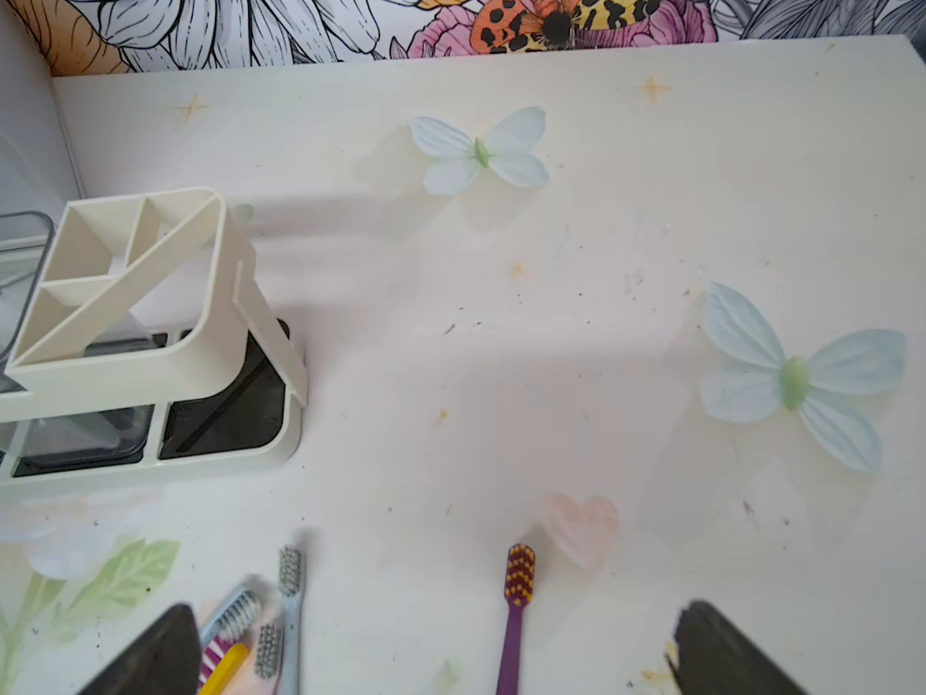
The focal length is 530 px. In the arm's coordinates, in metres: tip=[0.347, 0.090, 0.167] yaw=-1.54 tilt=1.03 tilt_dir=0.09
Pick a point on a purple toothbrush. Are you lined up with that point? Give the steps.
Purple toothbrush: at (511, 646)
Going straight down, the gripper lands at: (474, 659)
Offset right in the image ≈ 0.017 m
Offset up in the image ≈ 0.004 m
Image right, in the arm's axes = (cos(yaw), sin(yaw)) = (cos(-1.54), sin(-1.54)) = (0.031, -1.000)
Image up, in the arm's axes = (-sin(yaw), cos(yaw)) = (1.000, 0.031)
Move = offset right * image right + offset up * image up = 0.017 * (0.031, -1.000) + 0.004 * (1.000, 0.031) = (0.005, -0.017) m
Target = tip + move = (0.347, 0.090) + (0.005, -0.017) = (0.352, 0.073) m
Distance to move = sqrt(0.005^2 + (-0.017)^2) = 0.018 m
Lined up (within 0.02 m)? 0.018 < 0.02, so yes
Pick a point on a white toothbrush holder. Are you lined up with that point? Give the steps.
White toothbrush holder: at (128, 286)
Going straight down, the gripper lands at: (474, 659)
Offset right in the image ≈ -0.130 m
Offset up in the image ≈ 0.115 m
Image right, in the arm's axes = (cos(yaw), sin(yaw)) = (cos(-1.54), sin(-1.54)) = (0.031, -1.000)
Image up, in the arm's axes = (-sin(yaw), cos(yaw)) = (1.000, 0.031)
Move = offset right * image right + offset up * image up = -0.130 * (0.031, -1.000) + 0.115 * (1.000, 0.031) = (0.111, 0.134) m
Target = tip + move = (0.347, 0.090) + (0.111, 0.134) = (0.458, 0.224) m
Distance to move = sqrt(0.111^2 + 0.134^2) = 0.174 m
Lined up (within 0.02 m)? 0.174 >= 0.02, so no
